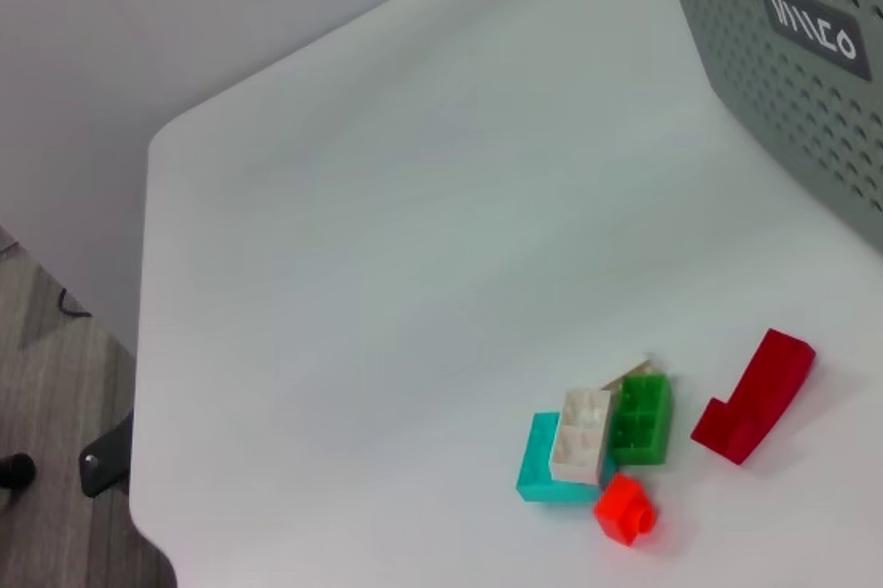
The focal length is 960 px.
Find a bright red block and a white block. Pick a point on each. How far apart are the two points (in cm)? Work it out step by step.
Bright red block: at (730, 427), depth ≈ 31.5 cm
White block: at (579, 446), depth ≈ 32.2 cm
Offset across the image ≈ 4.9 cm
Depth offset = 32.2 - 31.5 = 0.7 cm
Total distance = sqrt(offset across the image^2 + depth offset^2) = sqrt(4.9^2 + 0.7^2) = 4.9 cm
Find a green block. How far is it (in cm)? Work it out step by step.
Location: (646, 395)
Opposite edges: (635, 463), (648, 375)
Apparent size = sqrt((648 - 635)^2 + (463 - 375)^2) = 89 px
Real size ≈ 3.2 cm
Distance = focal length * real size / apparent size = 960 * 3.2 / 89 = 34.5 cm
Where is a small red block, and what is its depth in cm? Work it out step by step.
Location: (623, 512)
Opposite edges: (608, 487), (639, 533)
Apparent size = sqrt((639 - 608)^2 + (533 - 487)^2) = 55 px
Real size ≈ 1.7 cm
Distance = focal length * real size / apparent size = 960 * 1.7 / 55 = 29.7 cm
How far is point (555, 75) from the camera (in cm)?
53.6
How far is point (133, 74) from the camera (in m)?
0.697
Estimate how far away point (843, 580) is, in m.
0.276
